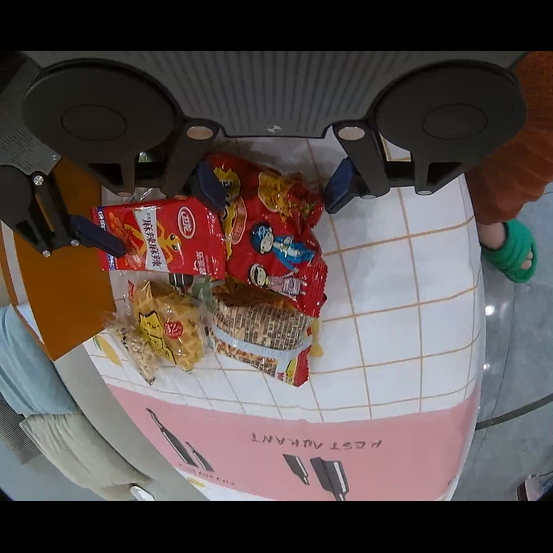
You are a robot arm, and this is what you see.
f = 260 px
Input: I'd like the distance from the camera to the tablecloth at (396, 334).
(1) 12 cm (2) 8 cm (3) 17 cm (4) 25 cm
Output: 3
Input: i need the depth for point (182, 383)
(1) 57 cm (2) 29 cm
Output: 2
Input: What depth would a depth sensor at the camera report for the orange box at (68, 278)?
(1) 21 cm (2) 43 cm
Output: 1
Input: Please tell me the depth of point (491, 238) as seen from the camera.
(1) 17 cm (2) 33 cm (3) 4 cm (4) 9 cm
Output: 2
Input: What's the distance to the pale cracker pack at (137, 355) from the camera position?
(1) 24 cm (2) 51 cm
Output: 1
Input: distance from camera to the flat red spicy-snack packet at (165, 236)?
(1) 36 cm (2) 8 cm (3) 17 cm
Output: 3
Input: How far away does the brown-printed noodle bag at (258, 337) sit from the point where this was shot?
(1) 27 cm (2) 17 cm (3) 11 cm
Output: 2
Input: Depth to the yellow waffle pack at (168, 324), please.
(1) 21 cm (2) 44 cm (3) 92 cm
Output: 1
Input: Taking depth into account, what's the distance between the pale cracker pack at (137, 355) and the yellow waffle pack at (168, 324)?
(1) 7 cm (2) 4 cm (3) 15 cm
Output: 1
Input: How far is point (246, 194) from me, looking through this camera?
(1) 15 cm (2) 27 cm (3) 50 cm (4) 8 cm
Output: 1
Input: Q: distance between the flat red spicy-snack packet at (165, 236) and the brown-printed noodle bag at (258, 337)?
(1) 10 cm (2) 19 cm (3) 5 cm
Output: 1
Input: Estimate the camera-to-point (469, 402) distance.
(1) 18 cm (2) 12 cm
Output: 1
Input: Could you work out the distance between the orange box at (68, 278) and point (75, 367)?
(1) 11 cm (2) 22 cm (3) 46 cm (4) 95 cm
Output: 3
